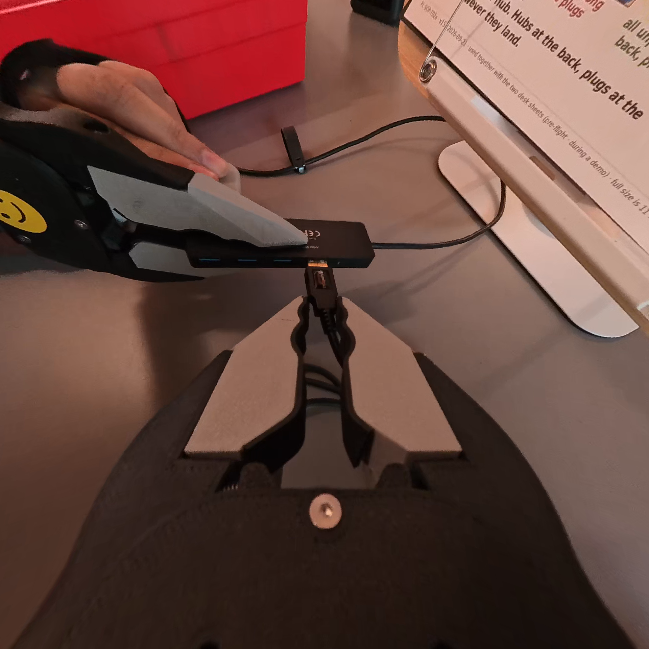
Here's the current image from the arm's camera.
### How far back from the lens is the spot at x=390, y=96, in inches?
12.3 inches.

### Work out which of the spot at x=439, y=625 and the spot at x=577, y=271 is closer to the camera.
The spot at x=439, y=625.

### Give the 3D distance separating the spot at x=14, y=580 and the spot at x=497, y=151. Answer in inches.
14.7 inches.

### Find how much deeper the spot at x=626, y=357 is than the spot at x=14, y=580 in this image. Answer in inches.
1.8 inches.

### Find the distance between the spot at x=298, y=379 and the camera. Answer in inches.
3.3 inches.

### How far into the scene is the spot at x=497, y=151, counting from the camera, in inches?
6.1 inches.

